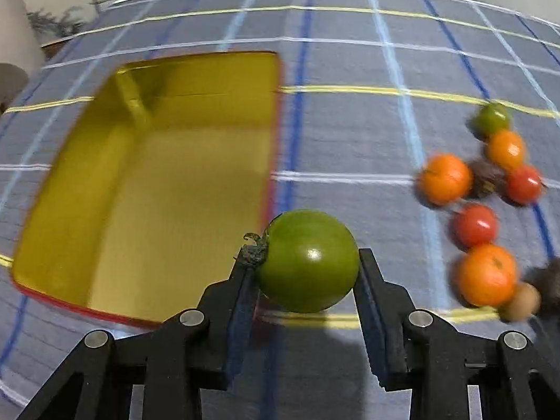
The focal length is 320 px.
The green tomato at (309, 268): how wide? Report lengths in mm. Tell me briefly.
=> Around 31mm, I'd say.
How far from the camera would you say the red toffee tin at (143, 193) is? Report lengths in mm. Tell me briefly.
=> Approximately 240mm.
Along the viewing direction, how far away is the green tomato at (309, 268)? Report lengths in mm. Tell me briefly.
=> 97mm from the camera.
